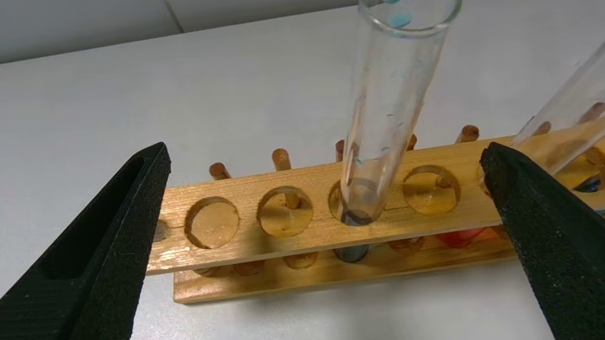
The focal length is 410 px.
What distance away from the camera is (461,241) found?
0.713 feet

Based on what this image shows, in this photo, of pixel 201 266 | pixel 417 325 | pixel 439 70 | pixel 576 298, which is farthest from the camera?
pixel 439 70

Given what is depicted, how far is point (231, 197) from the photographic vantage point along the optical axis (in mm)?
168

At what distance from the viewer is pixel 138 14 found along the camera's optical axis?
328mm

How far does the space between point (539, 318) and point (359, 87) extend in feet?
0.653

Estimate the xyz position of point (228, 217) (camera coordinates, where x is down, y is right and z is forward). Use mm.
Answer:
(20, -31, 172)

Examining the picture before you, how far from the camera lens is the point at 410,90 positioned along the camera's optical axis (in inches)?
3.30

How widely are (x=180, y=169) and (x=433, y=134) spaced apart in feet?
0.573

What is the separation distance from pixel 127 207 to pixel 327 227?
0.087m

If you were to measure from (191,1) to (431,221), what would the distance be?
268 millimetres

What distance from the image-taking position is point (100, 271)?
0.076m

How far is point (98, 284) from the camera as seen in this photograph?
75 mm

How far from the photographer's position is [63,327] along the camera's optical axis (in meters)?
0.065

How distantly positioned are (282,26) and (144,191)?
264 millimetres

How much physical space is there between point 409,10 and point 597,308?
6.6cm

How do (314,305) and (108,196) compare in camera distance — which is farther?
(314,305)

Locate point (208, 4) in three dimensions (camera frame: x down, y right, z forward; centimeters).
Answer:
(-13.5, -7.7, 32.8)

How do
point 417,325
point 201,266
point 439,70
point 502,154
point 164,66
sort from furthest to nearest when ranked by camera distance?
1. point 164,66
2. point 439,70
3. point 417,325
4. point 201,266
5. point 502,154

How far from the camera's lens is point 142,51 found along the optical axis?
1.100 ft

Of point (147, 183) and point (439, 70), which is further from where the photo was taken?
point (439, 70)

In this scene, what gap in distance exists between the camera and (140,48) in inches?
13.27

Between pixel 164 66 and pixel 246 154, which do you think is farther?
pixel 164 66

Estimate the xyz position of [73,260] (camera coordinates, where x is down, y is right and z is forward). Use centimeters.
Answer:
(1.8, -4.5, 7.8)
